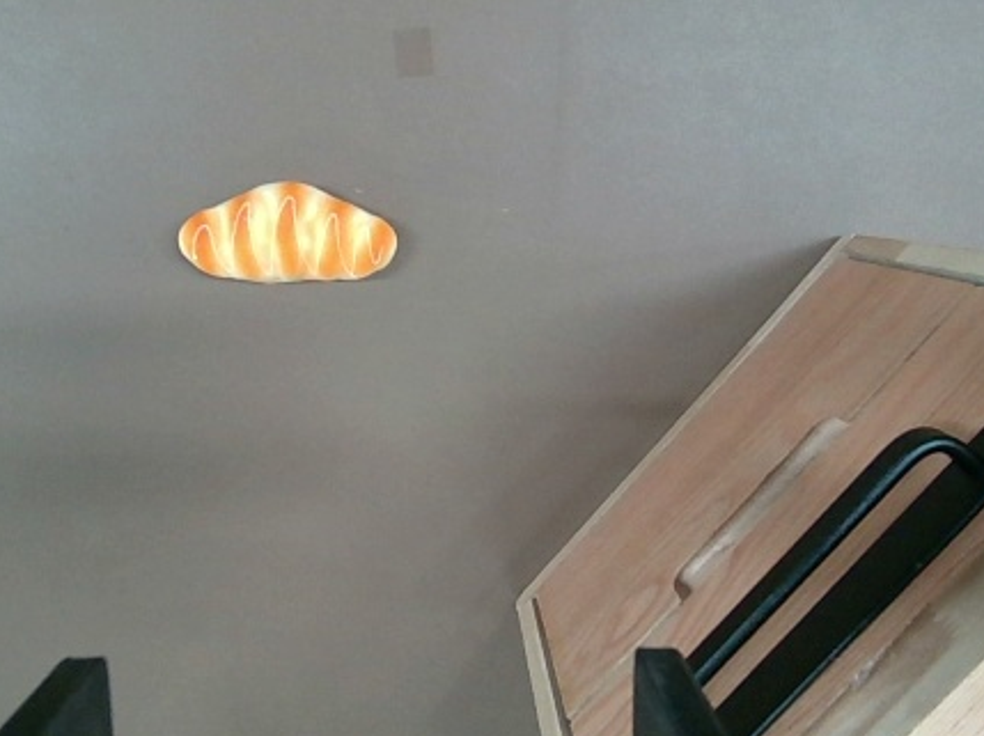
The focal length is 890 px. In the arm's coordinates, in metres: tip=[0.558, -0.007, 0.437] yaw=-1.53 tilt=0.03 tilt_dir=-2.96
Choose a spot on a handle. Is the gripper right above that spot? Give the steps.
Handle: at (852, 546)
Going straight down, the gripper lands at: (408, 295)
Gap right in the image ≈ 0.191 m
Gap up in the image ≈ -0.078 m
Image right, in the arm's axes = (cos(yaw), sin(yaw)) = (cos(-1.53), sin(-1.53)) = (0.041, -0.999)
Image up, in the arm's axes = (-sin(yaw), cos(yaw)) = (0.999, 0.041)
Move = gap right * image right + gap up * image up = 0.191 * (0.041, -0.999) + (-0.078) * (0.999, 0.041) = (-0.070, -0.194) m
Target = tip + move = (0.558, -0.007) + (-0.070, -0.194) = (0.488, -0.201) m
Distance to move = sqrt((-0.070)^2 + (-0.194)^2) = 0.206 m
Lined up (within 0.02 m)? 0.206 >= 0.02, so no
